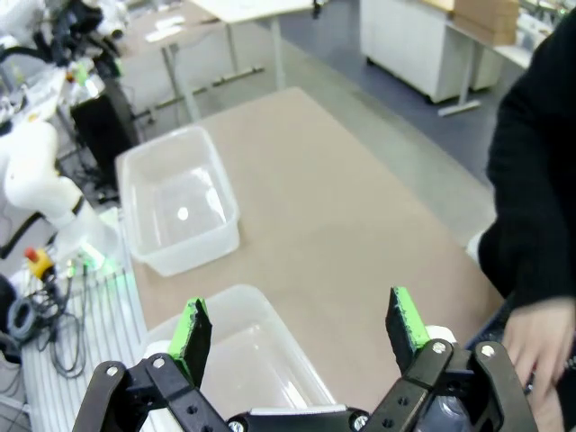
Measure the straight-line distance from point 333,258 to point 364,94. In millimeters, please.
They're about 1854 mm apart.
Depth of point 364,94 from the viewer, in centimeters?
It's 208.9 cm away.
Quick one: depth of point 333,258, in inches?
Roughly 21.7 in from the viewpoint.
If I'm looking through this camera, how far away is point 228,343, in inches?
Roughly 18.7 in.
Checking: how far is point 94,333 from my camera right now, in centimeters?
I'd say 49.1 cm.
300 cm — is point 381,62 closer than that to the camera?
Yes
